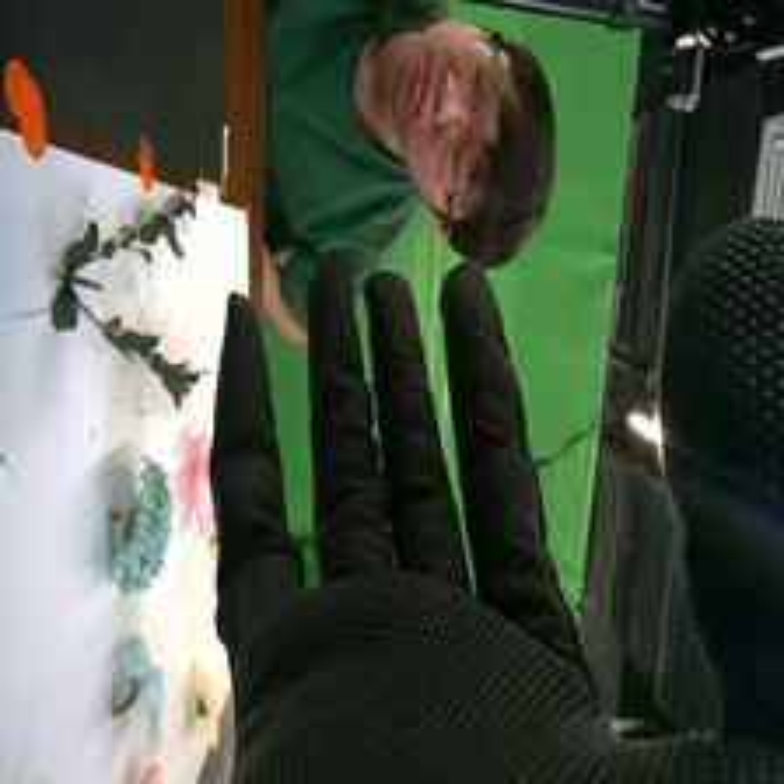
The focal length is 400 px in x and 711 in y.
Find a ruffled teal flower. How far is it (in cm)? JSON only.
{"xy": [141, 540], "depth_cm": 22.3}
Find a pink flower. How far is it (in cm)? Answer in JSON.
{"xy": [190, 481], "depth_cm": 32.7}
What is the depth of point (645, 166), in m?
2.586
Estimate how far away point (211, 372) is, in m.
0.361
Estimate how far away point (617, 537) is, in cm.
260.3
